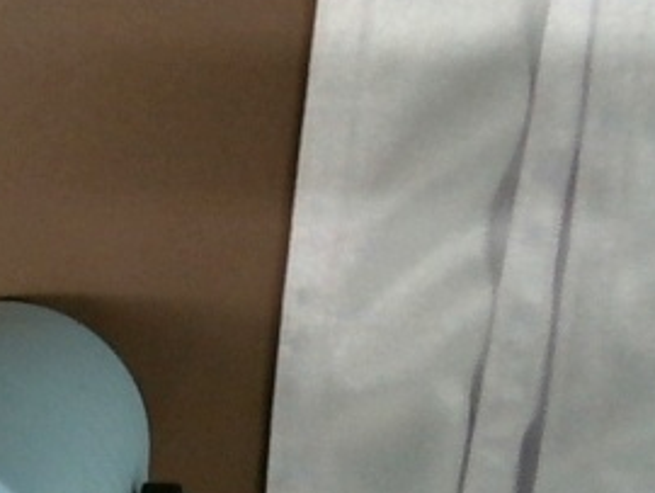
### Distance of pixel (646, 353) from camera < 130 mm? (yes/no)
no

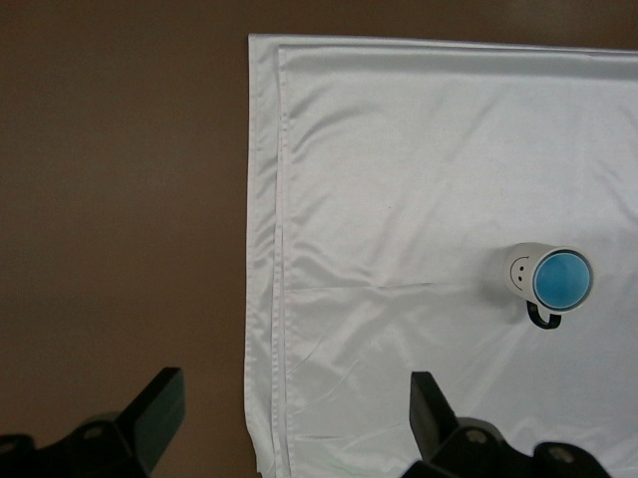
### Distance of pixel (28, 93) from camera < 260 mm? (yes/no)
no

